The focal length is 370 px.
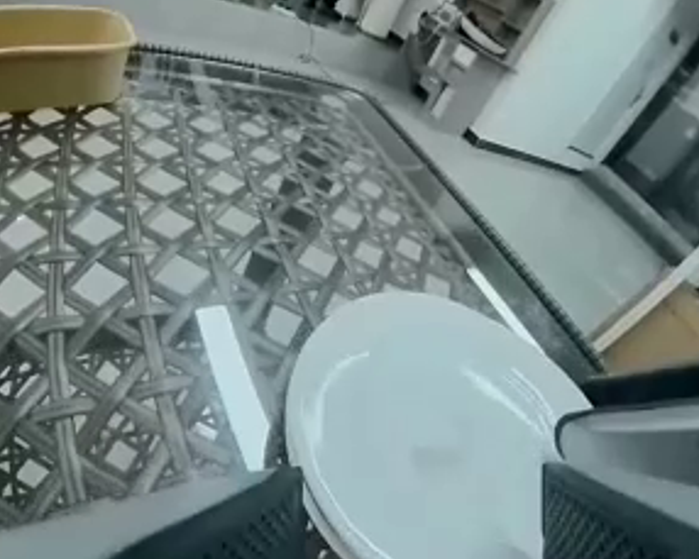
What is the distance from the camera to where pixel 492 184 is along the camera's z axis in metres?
2.46

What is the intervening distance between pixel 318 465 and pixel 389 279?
0.15m

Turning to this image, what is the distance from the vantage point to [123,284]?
177 mm

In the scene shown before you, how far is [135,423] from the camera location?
136mm

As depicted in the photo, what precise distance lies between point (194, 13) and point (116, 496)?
2.96 meters

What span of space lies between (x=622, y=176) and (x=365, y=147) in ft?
16.82

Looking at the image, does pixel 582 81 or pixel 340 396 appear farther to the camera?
pixel 582 81

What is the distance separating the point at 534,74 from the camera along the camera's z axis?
8.259 feet

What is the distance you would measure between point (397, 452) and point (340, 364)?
38 mm

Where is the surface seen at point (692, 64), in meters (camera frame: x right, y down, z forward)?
(4.046, -2.754, 2.908)

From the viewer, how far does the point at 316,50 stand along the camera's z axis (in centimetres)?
272.4

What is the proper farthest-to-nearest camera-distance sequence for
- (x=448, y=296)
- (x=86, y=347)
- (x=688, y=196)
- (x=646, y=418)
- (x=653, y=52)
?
(x=688, y=196) > (x=653, y=52) > (x=448, y=296) > (x=86, y=347) > (x=646, y=418)

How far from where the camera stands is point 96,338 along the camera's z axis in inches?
6.03

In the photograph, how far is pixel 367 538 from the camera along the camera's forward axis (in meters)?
0.10

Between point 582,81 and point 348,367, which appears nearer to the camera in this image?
point 348,367

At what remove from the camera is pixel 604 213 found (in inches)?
133.84

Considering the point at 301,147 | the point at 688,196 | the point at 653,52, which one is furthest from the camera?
the point at 688,196

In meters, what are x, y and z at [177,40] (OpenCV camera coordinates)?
(-1.199, -1.569, 2.183)

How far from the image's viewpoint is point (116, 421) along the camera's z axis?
0.439 ft

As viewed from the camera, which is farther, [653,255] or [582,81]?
[653,255]

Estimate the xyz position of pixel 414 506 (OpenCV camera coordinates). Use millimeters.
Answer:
(19, 76, 109)

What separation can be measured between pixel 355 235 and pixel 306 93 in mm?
243

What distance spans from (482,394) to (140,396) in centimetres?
14.0
